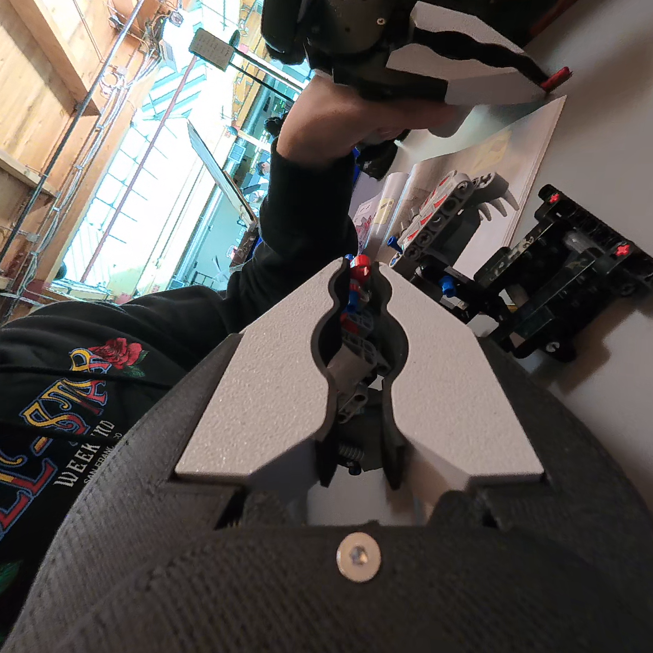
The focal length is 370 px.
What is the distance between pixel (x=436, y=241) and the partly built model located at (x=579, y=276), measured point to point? about 2.1 inches
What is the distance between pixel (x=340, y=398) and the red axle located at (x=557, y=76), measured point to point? about 9.0 inches
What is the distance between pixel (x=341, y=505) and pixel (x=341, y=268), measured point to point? about 8.4 inches
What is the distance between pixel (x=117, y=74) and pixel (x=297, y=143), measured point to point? about 239.2 inches
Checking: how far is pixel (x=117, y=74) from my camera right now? about 188.8 inches
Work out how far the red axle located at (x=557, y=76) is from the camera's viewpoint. about 7.9 inches
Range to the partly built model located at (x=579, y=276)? about 4.9 inches
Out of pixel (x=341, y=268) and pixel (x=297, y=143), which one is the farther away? pixel (x=297, y=143)
